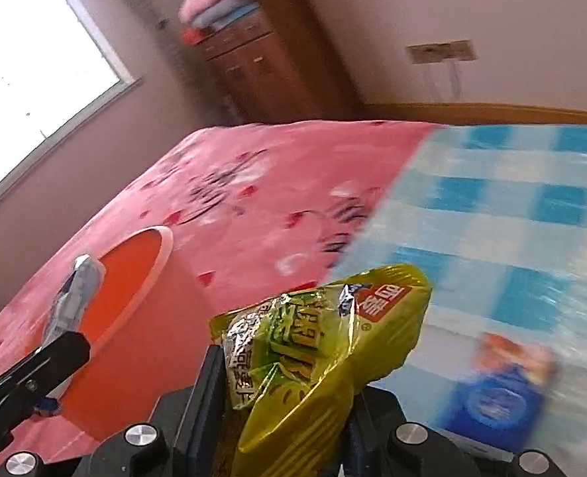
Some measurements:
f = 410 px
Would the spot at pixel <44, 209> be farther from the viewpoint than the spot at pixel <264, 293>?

yep

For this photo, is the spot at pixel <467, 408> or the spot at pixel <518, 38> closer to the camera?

The nearer one is the spot at pixel <467, 408>.

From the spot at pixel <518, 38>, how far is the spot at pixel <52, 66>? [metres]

They're about 2.79 meters apart.

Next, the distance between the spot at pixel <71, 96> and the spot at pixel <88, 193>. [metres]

It comes to 0.72 meters.

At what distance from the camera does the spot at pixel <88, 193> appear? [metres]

It's 2.55 meters away.

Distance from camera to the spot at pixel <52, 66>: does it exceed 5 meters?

nope

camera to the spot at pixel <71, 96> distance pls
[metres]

Around 2.46 meters.

